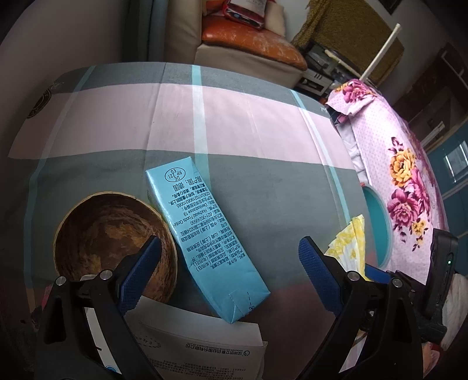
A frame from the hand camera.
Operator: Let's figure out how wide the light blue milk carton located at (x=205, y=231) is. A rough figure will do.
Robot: ~0.04 metres
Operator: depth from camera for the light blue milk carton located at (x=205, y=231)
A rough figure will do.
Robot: ~0.11 metres
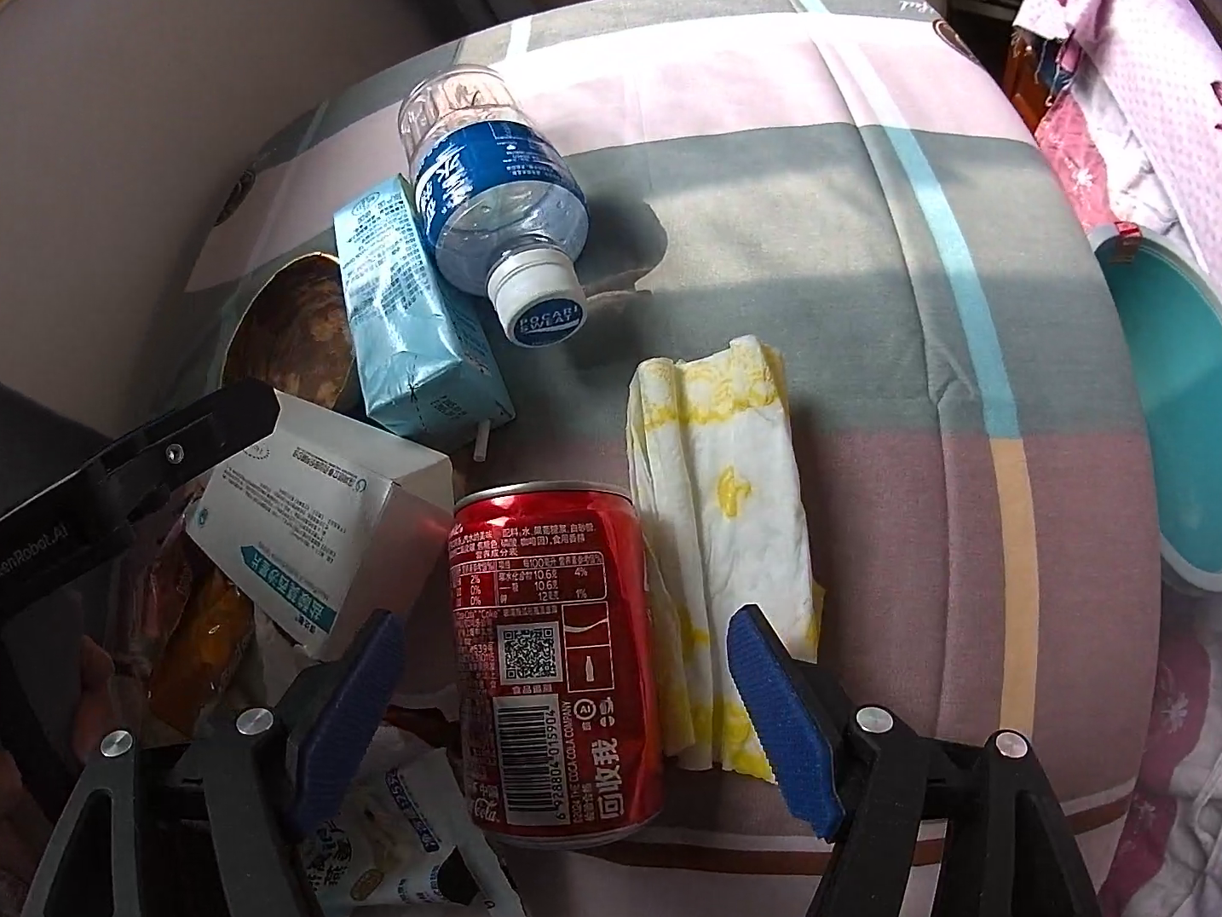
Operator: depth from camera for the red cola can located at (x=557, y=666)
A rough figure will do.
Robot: ~0.12 metres
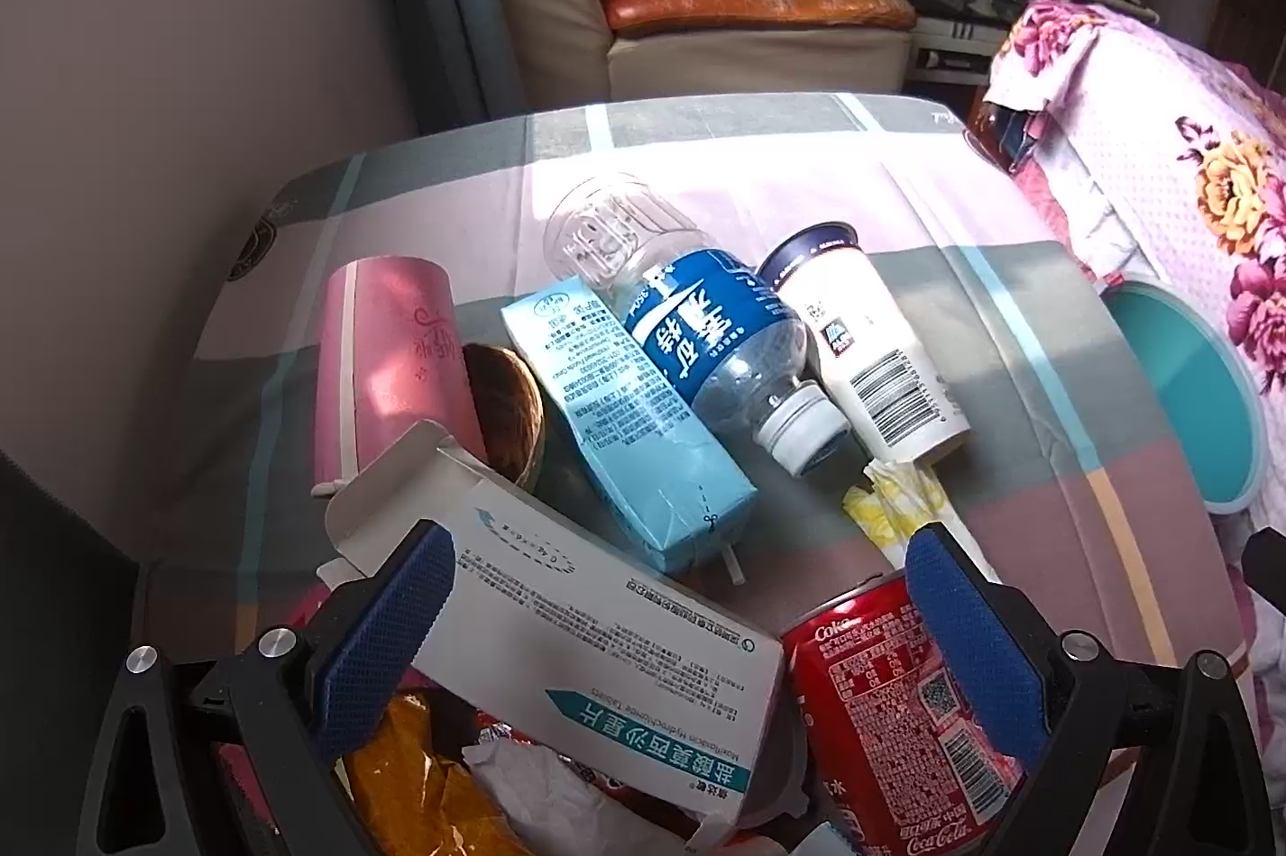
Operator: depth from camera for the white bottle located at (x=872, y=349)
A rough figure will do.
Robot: ~0.21 metres
